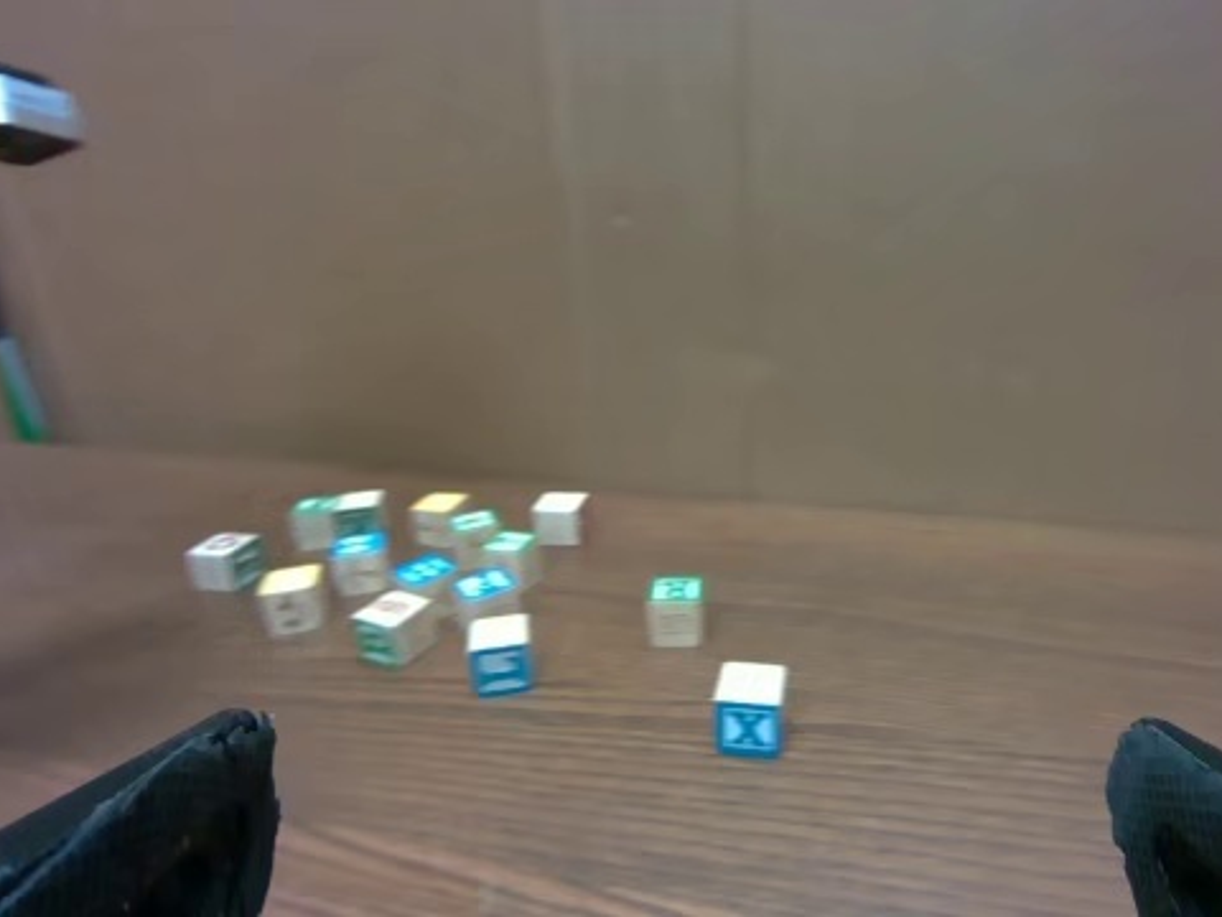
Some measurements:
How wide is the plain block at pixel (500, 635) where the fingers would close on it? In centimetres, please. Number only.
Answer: 3.1
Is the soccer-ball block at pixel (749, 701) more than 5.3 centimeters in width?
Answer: No.
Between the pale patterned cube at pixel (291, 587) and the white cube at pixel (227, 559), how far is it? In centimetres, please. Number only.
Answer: 8.3
